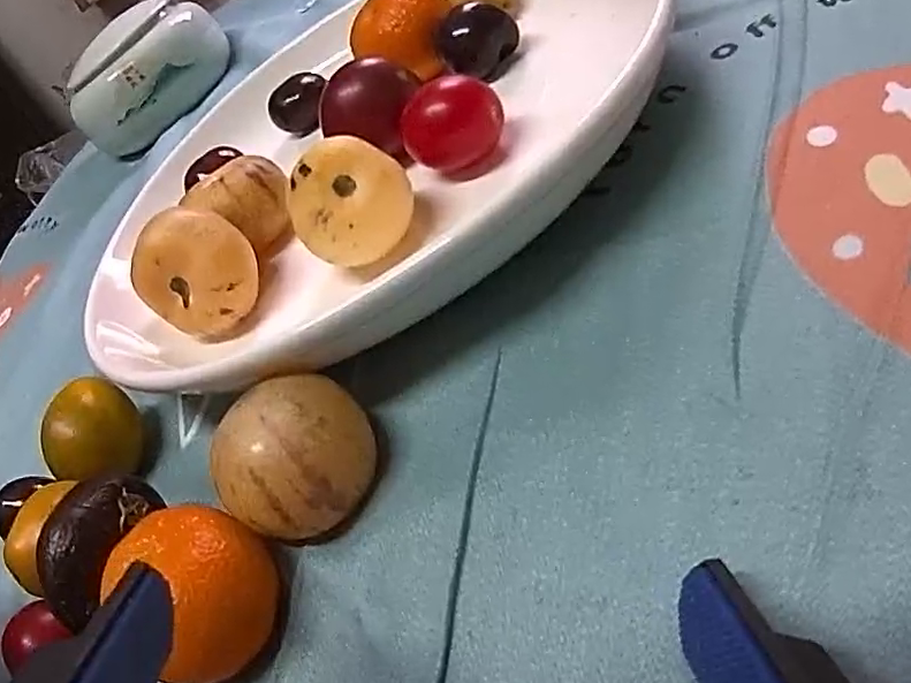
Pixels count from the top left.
### Given the location of the dark red fruit at 366,98, what camera-frame translation (left/right, up/down, forward/back) would bring the tan round fruit at 296,446 to it? I need it in inches. Use signs: + is left and down and forward.
-0.3, -4.3, 2.7

### Is the tan round fruit at 296,446 over 0.62in across? Answer yes or no.
Yes

### In screen terms, is the dark red fruit at 366,98 up or down from the dark brown oval fruit at 97,514?
up

### Moving the dark red fruit at 366,98 toward the dark brown oval fruit at 97,514: is that a move to the left or to the right in this view?
left

